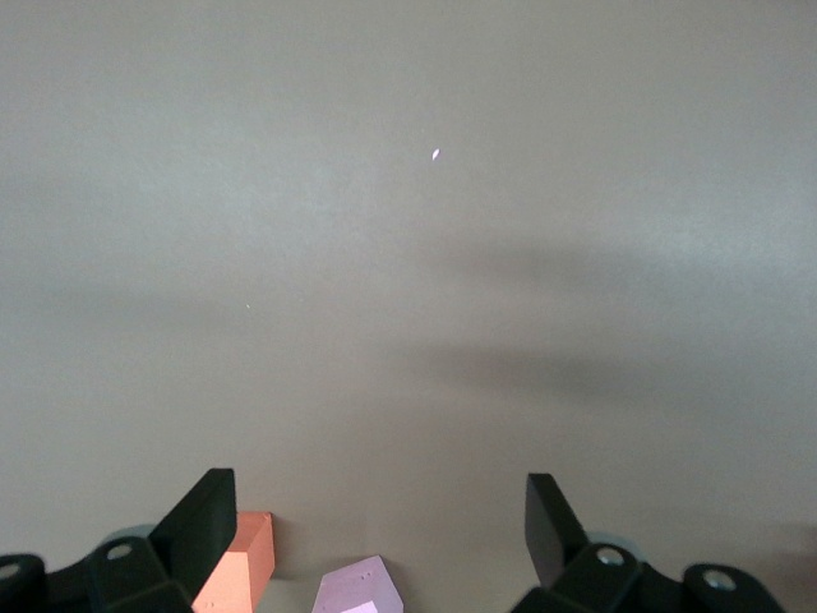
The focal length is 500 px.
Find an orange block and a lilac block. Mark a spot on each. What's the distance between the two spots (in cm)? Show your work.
Orange block: pixel (234, 588), depth ≈ 41.4 cm
Lilac block: pixel (359, 588), depth ≈ 43.6 cm
Difference in the image plane ≈ 10.4 cm
Depth difference = 43.6 − 41.4 = 2.2 cm
Straight-line distance = √(difference in the image plane² + depth difference²) = √(10.4² + 2.2²) = 10.6 cm
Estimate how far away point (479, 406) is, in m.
0.445
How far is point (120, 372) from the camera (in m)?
0.452
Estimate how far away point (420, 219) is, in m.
0.421
